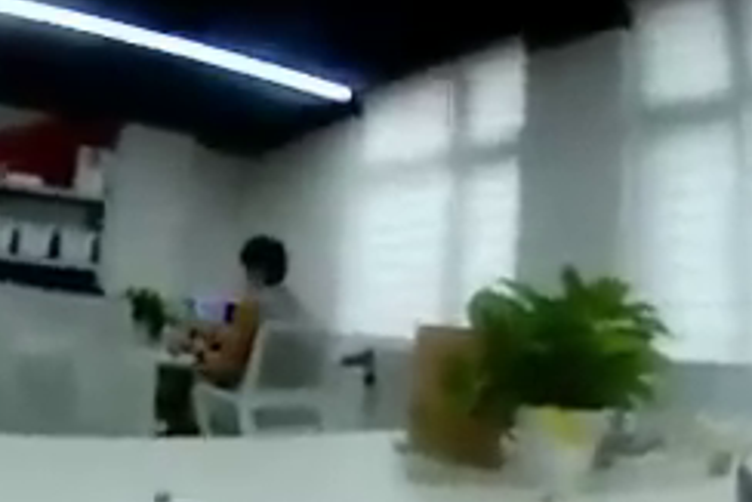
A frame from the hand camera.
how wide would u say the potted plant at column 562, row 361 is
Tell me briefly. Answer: Just about 0.309 meters.
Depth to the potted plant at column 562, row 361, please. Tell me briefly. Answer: I'd say 1.019 meters.
